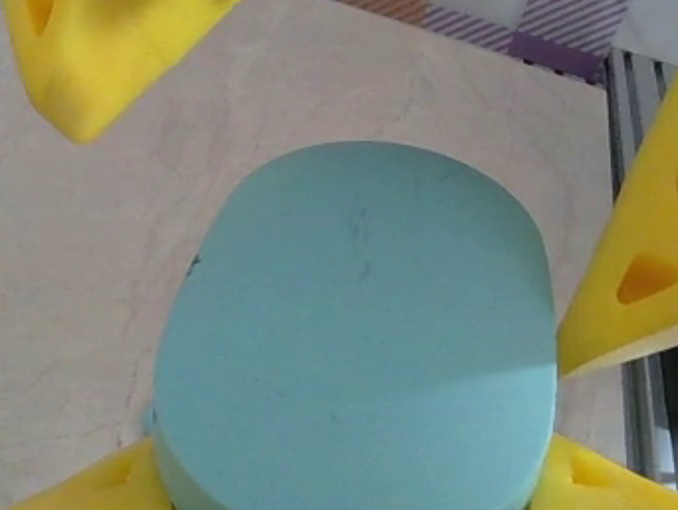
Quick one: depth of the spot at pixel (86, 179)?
About 0.452 m.
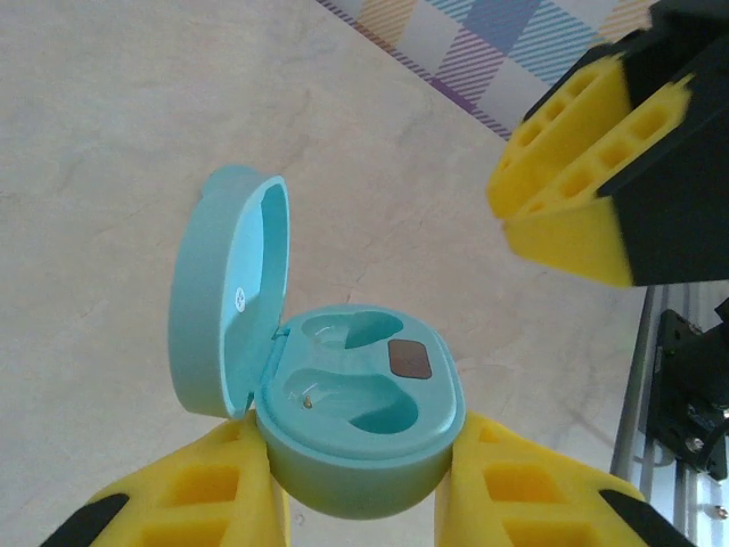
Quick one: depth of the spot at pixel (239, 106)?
About 0.456 m.
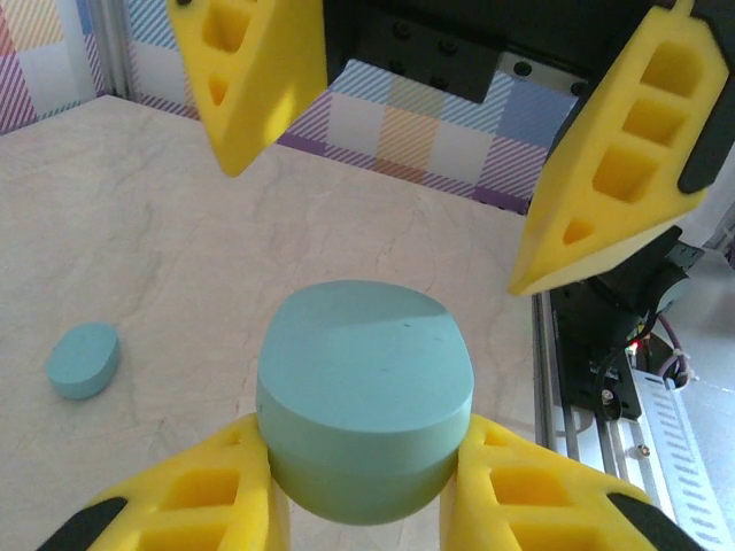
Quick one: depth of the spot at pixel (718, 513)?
About 0.349 m.
